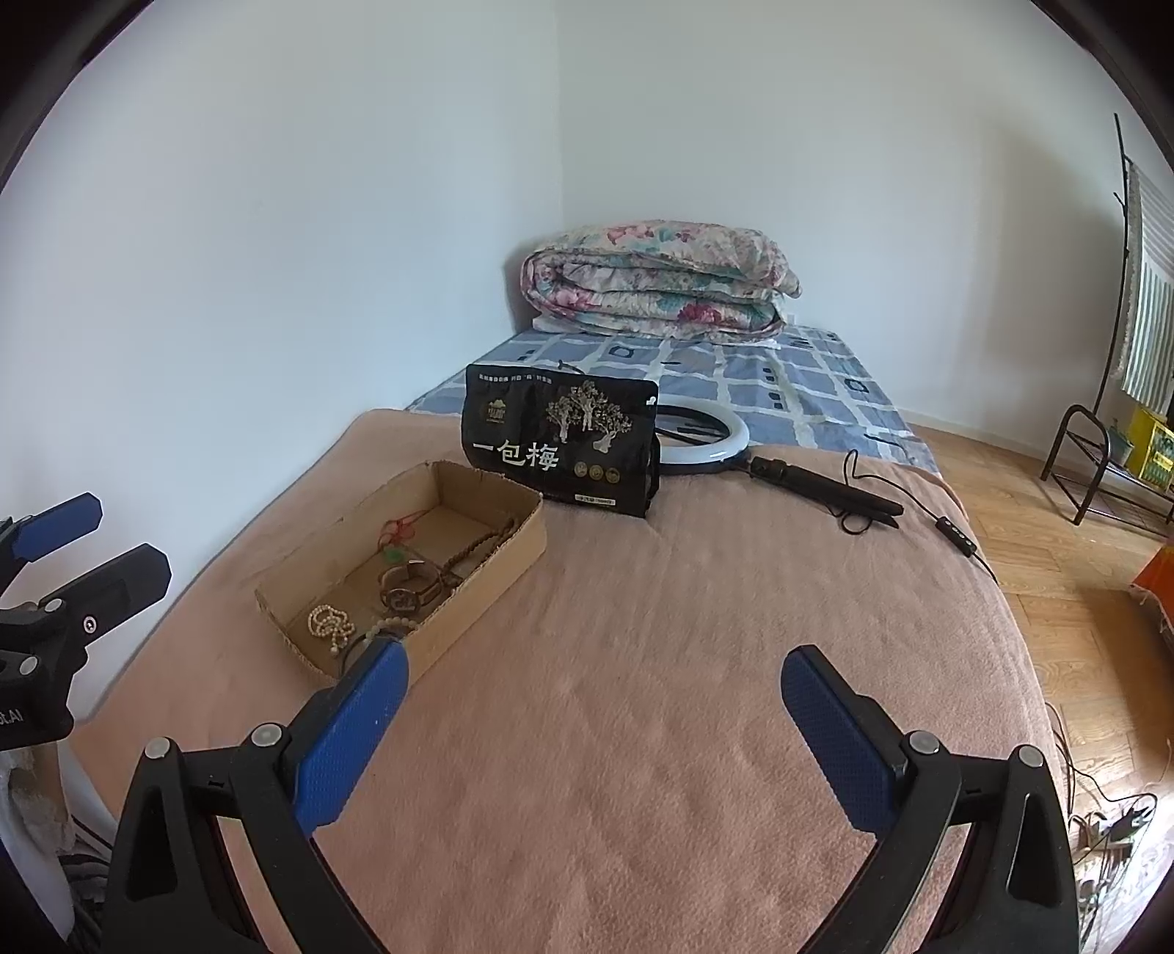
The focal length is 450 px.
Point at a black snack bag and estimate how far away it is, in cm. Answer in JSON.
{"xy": [577, 439], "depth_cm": 50.0}
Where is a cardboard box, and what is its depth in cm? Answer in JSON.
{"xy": [336, 568], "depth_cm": 41.4}
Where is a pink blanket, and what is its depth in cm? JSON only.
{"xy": [601, 773], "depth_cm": 27.5}
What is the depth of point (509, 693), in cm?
32.8
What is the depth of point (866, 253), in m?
1.210
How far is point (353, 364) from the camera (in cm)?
67.8
